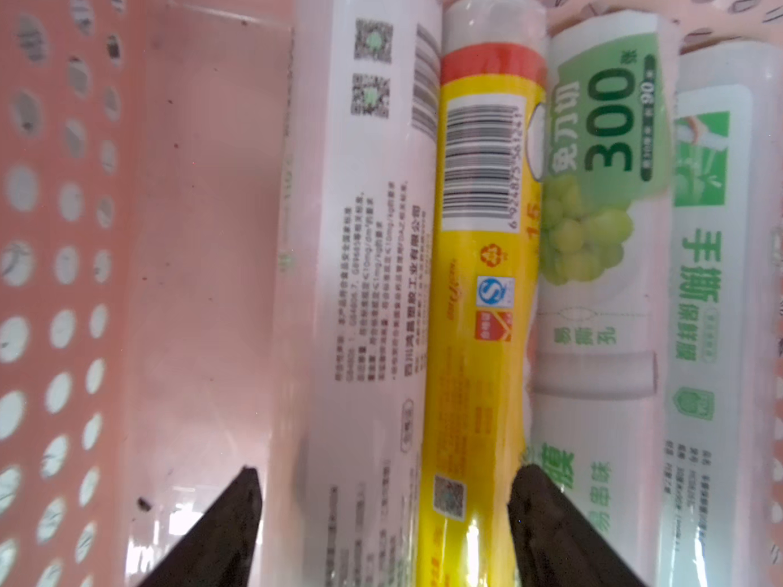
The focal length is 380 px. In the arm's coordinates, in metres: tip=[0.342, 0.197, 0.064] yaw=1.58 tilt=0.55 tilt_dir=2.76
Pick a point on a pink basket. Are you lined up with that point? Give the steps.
Pink basket: pixel (74, 76)
Where the gripper would land: (386, 478)
Offset right in the picture ≈ -0.077 m
Offset up in the picture ≈ 0.096 m
Picture right, in the arm's axes = (cos(yaw), sin(yaw)) = (cos(1.58), sin(1.58)) = (-0.009, 1.000)
Picture up, in the arm's axes = (-sin(yaw), cos(yaw)) = (-1.000, -0.009)
Move = offset right × picture right + offset up × picture up = -0.077 × (-0.009, 1.000) + 0.096 × (-1.000, -0.009) = (-0.095, -0.078) m
New position = tip + move = (0.342, 0.197) + (-0.095, -0.078) = (0.247, 0.119) m
Distance to move = √((-0.095)² + (-0.078)²) = 0.123 m
Lined up (within 0.02 m)? 0.123 ≥ 0.02, so no
